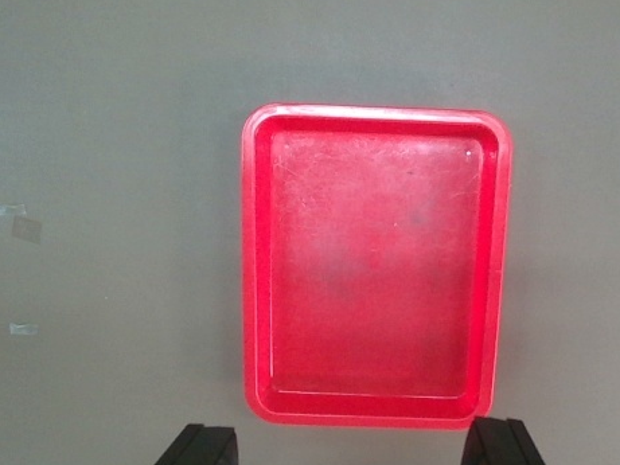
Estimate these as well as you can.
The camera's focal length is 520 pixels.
Tell me how far into the scene the red tray at pixel (374, 210) sits, measured from the camera.
roughly 544 mm
check: width of the red tray at pixel (374, 210) < 500 mm? Write 1 for yes and 0 for no.
1
